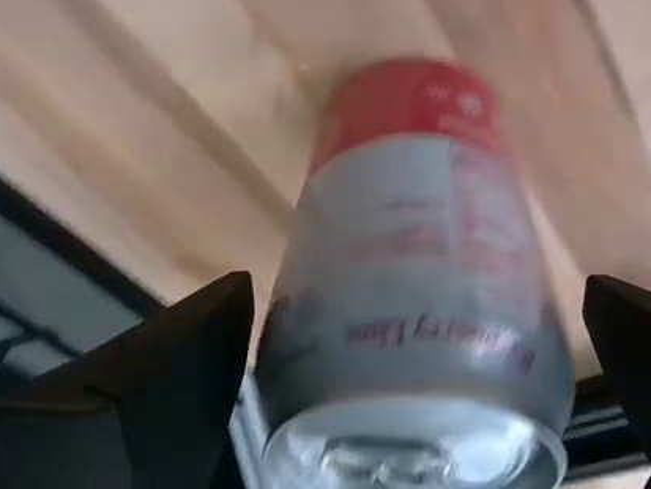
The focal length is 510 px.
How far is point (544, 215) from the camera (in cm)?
19.9
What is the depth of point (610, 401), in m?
0.257
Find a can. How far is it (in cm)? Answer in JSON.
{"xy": [413, 371], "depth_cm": 7.8}
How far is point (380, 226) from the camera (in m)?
0.099
